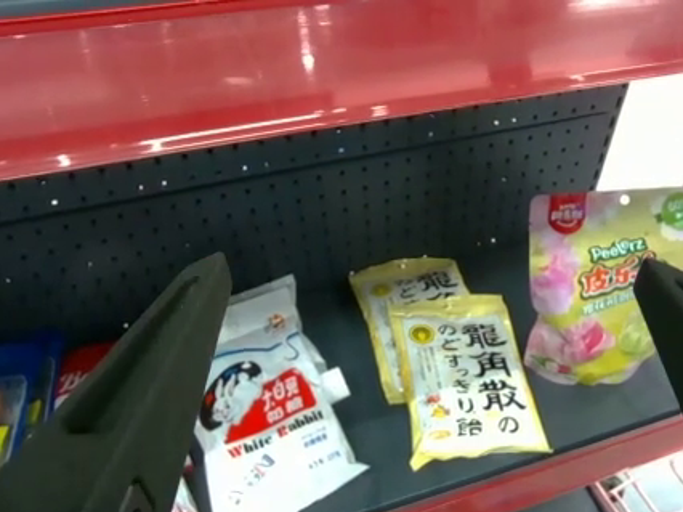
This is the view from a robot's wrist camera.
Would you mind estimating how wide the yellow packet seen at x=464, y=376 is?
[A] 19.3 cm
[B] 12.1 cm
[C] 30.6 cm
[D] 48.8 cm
B
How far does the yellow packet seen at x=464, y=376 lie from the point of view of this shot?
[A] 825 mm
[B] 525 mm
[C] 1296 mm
B
